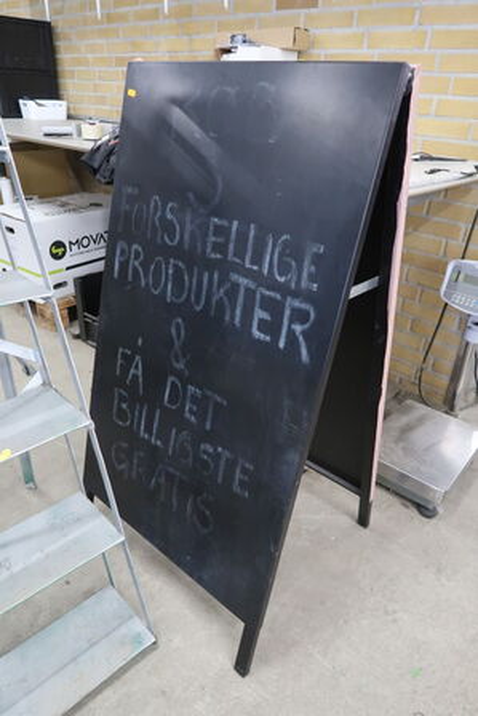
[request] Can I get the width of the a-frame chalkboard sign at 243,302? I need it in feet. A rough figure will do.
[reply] 2 feet.
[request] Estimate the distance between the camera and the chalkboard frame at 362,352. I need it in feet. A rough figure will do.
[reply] 5 feet.
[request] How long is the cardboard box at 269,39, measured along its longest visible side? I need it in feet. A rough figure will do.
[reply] 1 foot.
